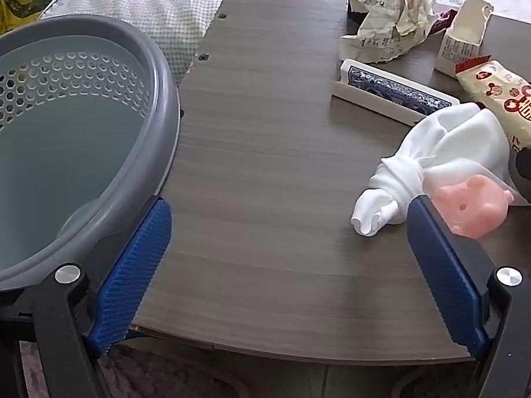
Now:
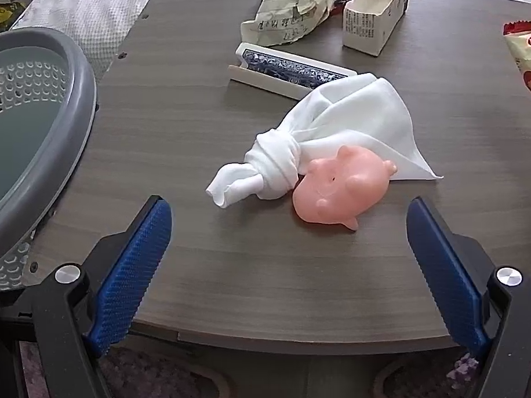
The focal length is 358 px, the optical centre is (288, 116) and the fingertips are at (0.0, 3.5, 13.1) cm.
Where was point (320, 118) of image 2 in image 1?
[439, 145]
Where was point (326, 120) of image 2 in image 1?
[444, 148]
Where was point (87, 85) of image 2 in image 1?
[171, 87]
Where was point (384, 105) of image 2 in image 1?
[490, 135]
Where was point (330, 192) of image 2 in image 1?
[463, 219]
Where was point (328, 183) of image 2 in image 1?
[460, 211]
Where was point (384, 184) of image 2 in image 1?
[505, 212]
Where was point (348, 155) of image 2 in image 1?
[480, 185]
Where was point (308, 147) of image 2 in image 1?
[431, 173]
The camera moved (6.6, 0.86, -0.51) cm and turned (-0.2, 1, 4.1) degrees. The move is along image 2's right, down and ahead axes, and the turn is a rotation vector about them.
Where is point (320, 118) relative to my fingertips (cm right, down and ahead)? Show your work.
Same point in image 1: (439, 145)
Lens distortion: too large to triangulate
Depth by eye ≈ 19.7 cm
Right of the camera = (x − centre x) × depth / focal length = (320 − 288) × 19.7 / 358 = 1.8 cm
Down from the camera = (y − centre y) × depth / focal length = (118 − 116) × 19.7 / 358 = 0.1 cm
From the fingertips = (right, down, depth) − fingertips = (1.8, 0.1, 19.7) − (0.0, 3.5, 13.1) = (1.8, -3.4, 6.6) cm
Is that point where the fingertips would close? no
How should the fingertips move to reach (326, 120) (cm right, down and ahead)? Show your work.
Same point in image 1: (444, 148)
Lens distortion: too large to triangulate
Depth by eye ≈ 19.7 cm
Right of the camera = (x − centre x) × depth / focal length = (326 − 288) × 19.7 / 358 = 2.1 cm
Down from the camera = (y − centre y) × depth / focal length = (120 − 116) × 19.7 / 358 = 0.2 cm
From the fingertips = (right, down, depth) − fingertips = (2.1, 0.2, 19.7) − (0.0, 3.5, 13.1) = (2.1, -3.3, 6.6) cm
Is that point where the fingertips would close? no
